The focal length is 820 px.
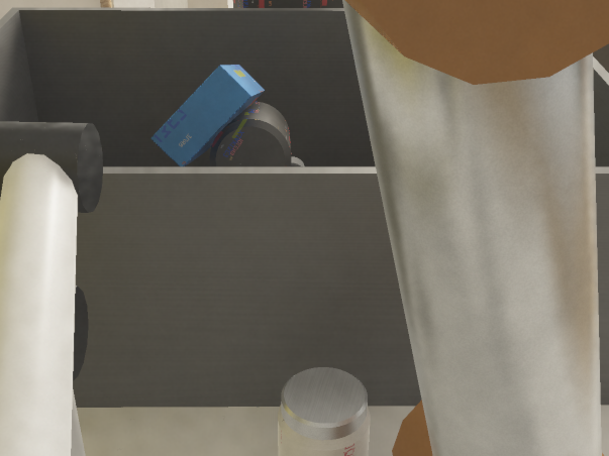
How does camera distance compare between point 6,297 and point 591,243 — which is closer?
point 591,243

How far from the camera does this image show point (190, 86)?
948 millimetres

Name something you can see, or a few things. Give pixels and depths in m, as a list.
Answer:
- jar (254, 140): 0.741 m
- box (207, 113): 0.693 m

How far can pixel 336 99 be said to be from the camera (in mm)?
958

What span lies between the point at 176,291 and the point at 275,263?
0.261 feet

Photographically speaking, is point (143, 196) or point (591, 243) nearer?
point (591, 243)

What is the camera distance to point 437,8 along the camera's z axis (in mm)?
222

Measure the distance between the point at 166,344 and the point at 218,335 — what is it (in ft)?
0.141

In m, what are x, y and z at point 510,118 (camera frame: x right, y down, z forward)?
(0.068, -0.036, 0.269)

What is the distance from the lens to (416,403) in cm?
68.4

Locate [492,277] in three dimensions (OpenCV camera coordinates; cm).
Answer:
(7.0, 1.9, 30.6)

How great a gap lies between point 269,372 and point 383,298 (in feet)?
0.381

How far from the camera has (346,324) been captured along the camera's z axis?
2.099 feet

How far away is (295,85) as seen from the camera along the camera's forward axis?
949 mm

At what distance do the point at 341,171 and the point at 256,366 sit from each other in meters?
0.188

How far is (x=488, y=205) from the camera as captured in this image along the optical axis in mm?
287

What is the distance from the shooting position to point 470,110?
0.267 m
